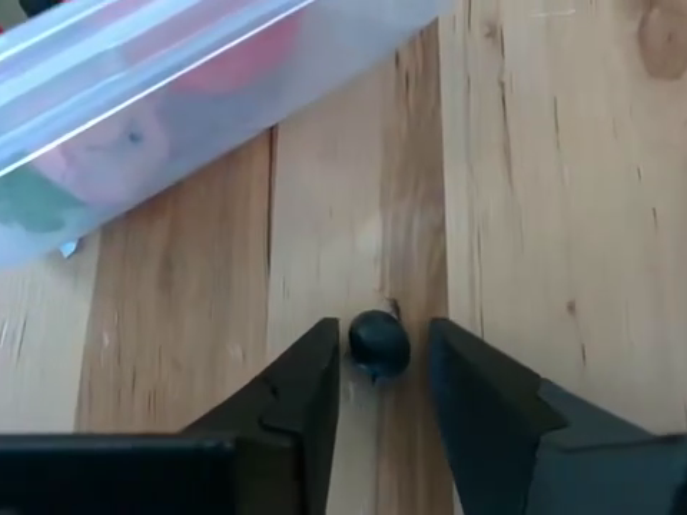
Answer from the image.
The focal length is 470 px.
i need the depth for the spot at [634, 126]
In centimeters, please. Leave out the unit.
12.4
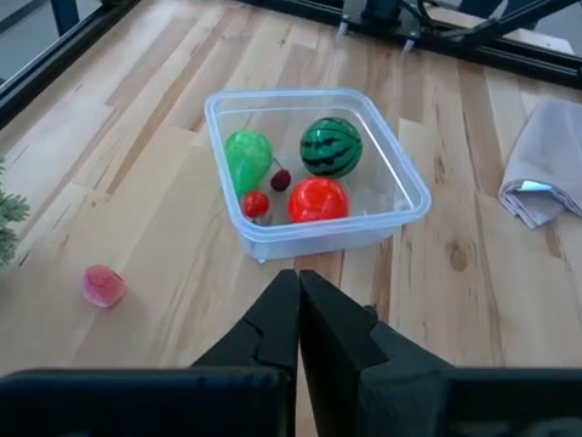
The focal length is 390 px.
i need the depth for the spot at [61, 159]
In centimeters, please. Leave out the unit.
36.8
